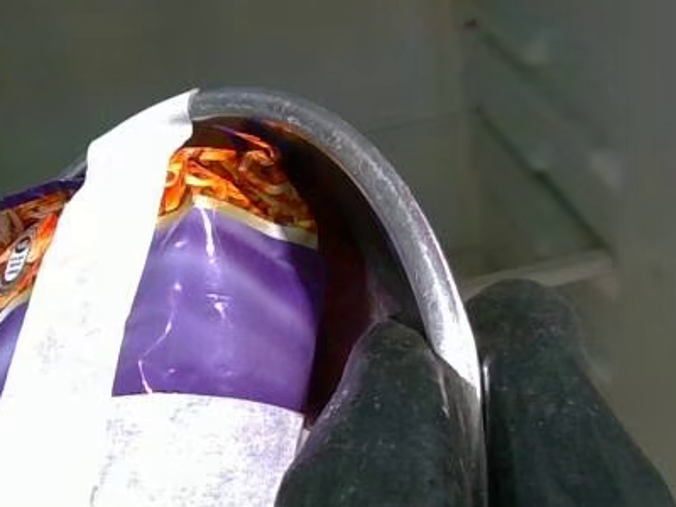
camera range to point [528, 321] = 0.08 meters
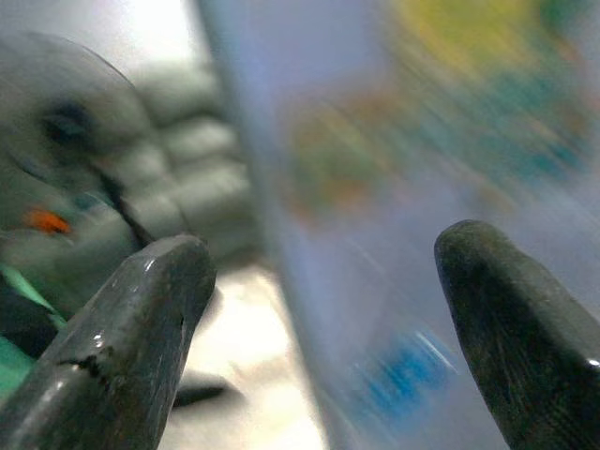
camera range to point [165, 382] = 0.07 meters
